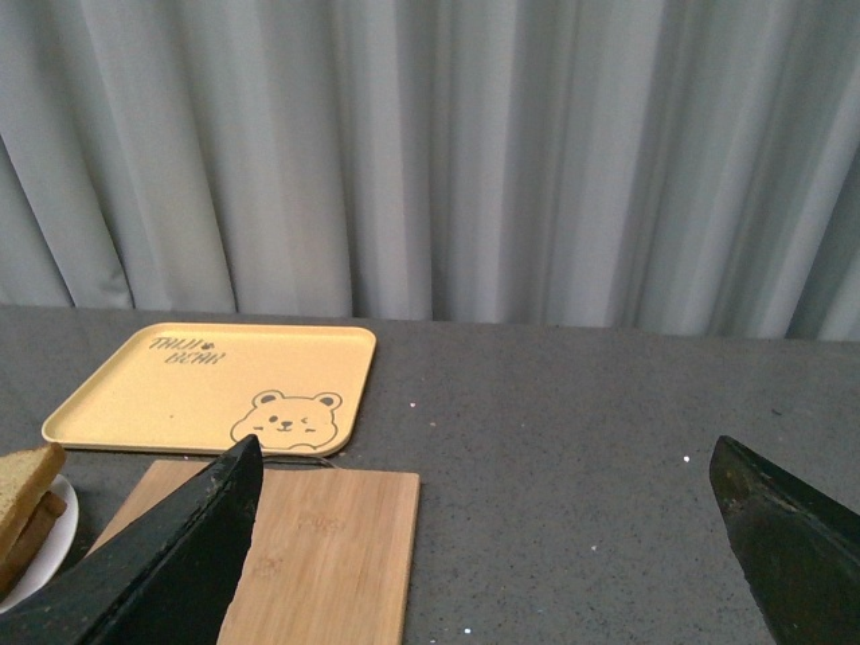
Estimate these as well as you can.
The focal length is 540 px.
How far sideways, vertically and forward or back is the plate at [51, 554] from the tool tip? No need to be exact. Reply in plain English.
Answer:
The plate at [51, 554] is 285 millimetres left, 266 millimetres down and 175 millimetres forward.
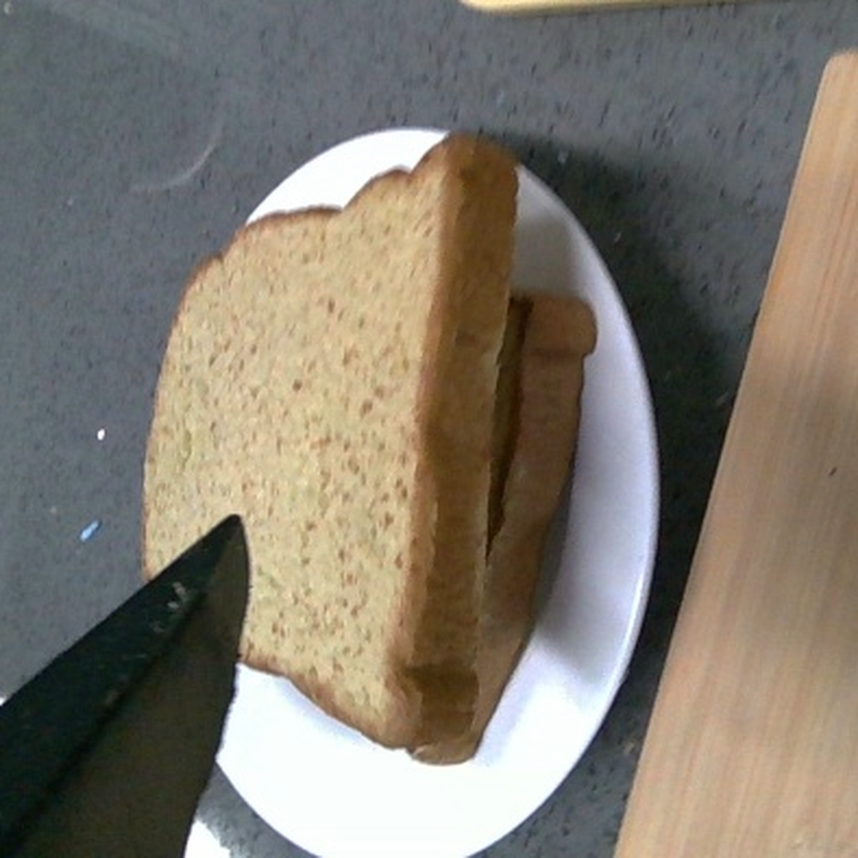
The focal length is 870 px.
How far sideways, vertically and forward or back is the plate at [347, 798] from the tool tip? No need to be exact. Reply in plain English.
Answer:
The plate at [347, 798] is 42 millimetres left, 148 millimetres down and 62 millimetres forward.
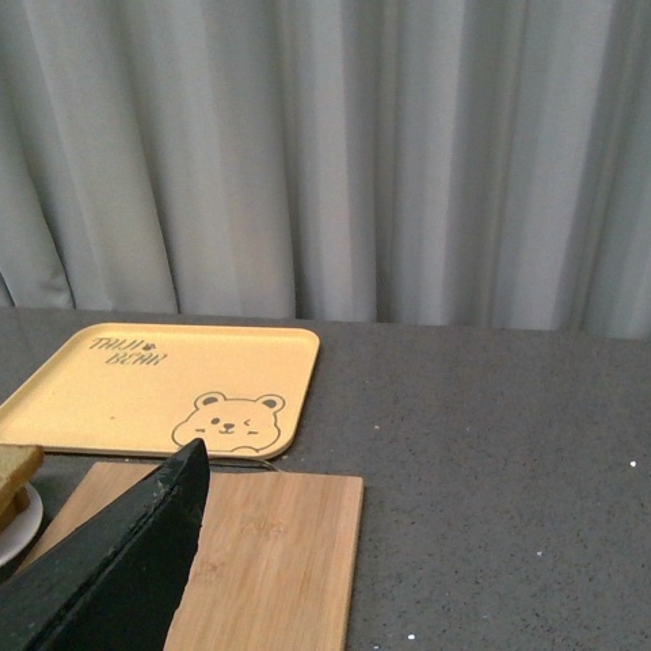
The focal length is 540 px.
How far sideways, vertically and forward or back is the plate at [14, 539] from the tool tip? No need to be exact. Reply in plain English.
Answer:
The plate at [14, 539] is 280 millimetres left, 267 millimetres down and 193 millimetres forward.
